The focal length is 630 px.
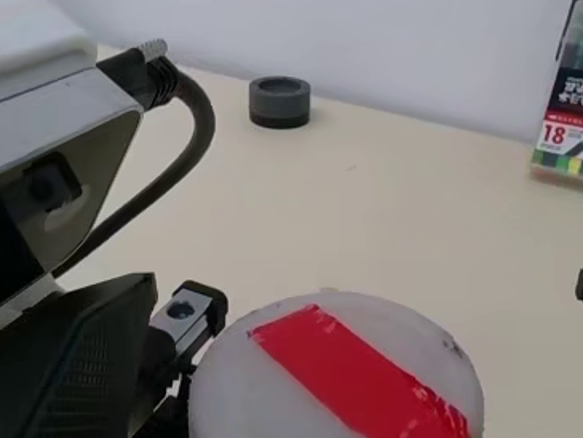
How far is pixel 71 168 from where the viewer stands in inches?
3.88

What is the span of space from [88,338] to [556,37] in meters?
0.631

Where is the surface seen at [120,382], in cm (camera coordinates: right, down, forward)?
(-2.3, 2.2, 8.4)

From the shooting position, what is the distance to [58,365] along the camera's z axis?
0.227 feet

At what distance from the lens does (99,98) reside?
10.0 centimetres

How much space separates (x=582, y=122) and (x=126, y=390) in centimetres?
55.0

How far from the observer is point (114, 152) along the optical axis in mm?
108

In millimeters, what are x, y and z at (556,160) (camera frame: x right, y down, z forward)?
(238, -52, 561)

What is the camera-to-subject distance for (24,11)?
0.101m

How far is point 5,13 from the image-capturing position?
9.9 cm

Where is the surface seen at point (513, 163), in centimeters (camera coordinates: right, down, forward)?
(21.6, -5.3, 61.1)

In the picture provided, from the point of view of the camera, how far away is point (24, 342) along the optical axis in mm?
73

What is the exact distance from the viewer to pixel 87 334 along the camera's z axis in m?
0.076

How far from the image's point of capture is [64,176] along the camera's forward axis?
99 millimetres
